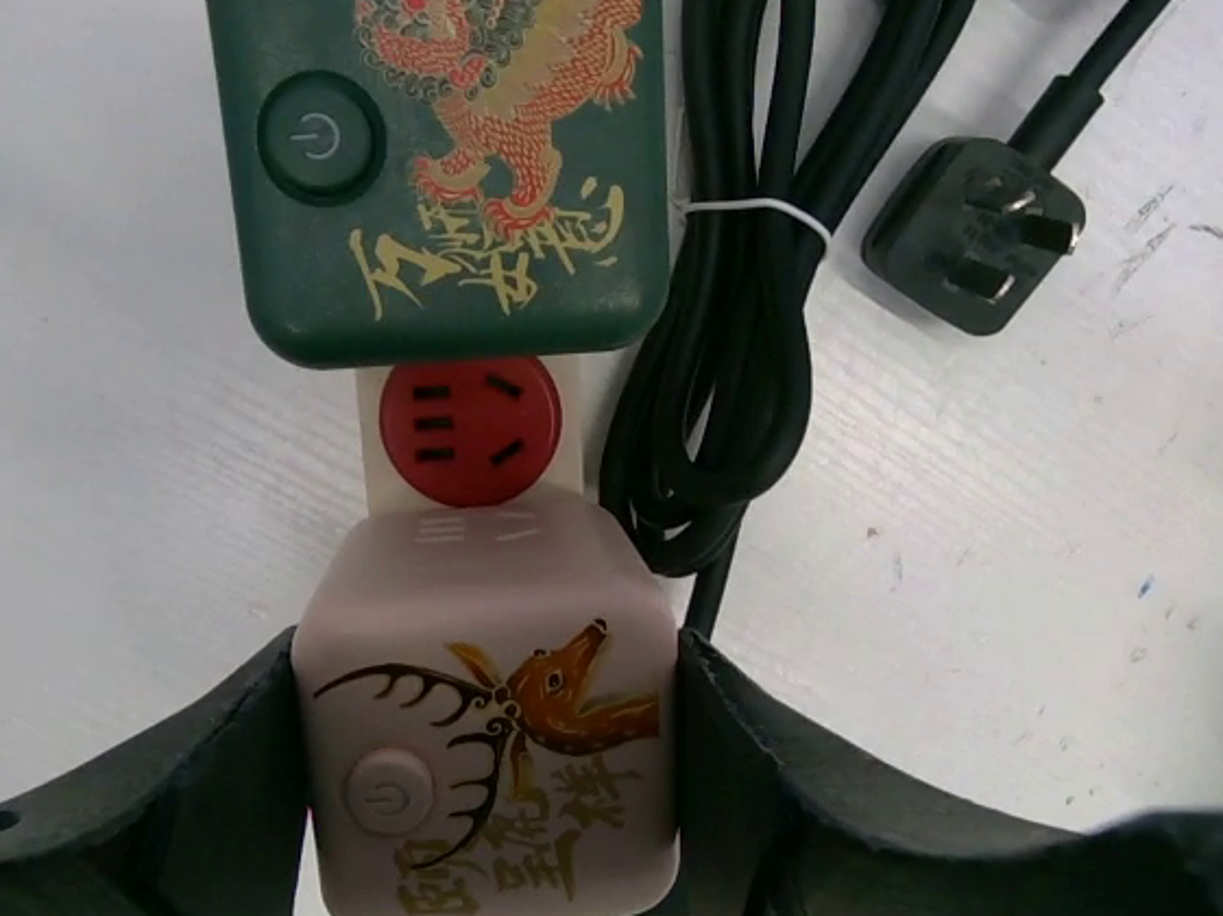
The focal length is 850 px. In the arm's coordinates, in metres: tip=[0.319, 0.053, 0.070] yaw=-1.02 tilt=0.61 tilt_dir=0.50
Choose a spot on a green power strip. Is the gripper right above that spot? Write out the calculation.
Green power strip: pixel (445, 136)
Where the gripper would land: (503, 638)
Gap right in the image ≈ -0.006 m
Gap up in the image ≈ 0.076 m
Image right, in the arm's axes = (cos(yaw), sin(yaw)) = (cos(-1.02), sin(-1.02)) = (0.523, -0.852)
Image up, in the arm's axes = (-sin(yaw), cos(yaw)) = (0.852, 0.523)
Move = gap right × image right + gap up × image up = -0.006 × (0.523, -0.852) + 0.076 × (0.852, 0.523) = (0.062, 0.045) m
Goal = tip + move = (0.319, 0.053) + (0.062, 0.045) = (0.381, 0.098) m
Length of the move = √(0.062² + 0.045²) = 0.077 m
Lined up (within 0.02 m)? 0.077 ≥ 0.02, so no
